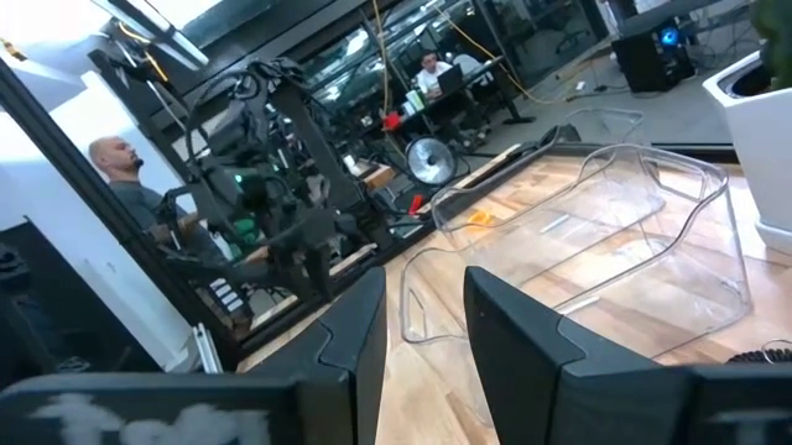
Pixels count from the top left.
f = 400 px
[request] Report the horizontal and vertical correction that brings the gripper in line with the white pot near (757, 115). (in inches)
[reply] Right: 8.8in and up: 1.1in.
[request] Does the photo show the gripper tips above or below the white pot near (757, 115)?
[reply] Below.
